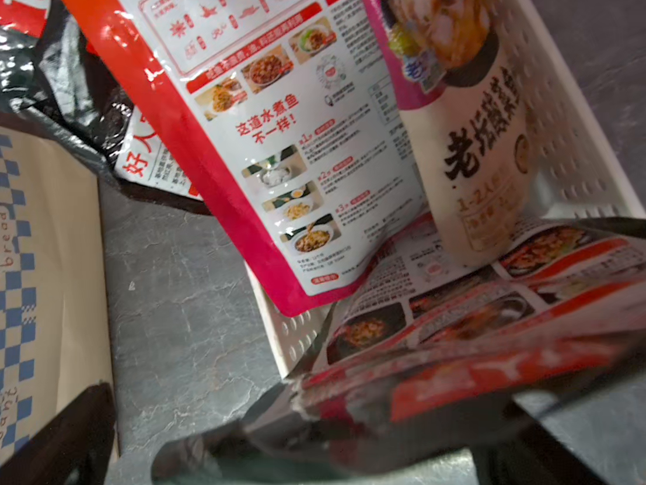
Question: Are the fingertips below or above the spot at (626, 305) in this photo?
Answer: Below.

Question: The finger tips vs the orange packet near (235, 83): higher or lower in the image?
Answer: Lower.

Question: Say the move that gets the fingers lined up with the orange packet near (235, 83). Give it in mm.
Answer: Left 26 mm; up 42 mm.

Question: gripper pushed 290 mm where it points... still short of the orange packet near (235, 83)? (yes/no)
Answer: No.

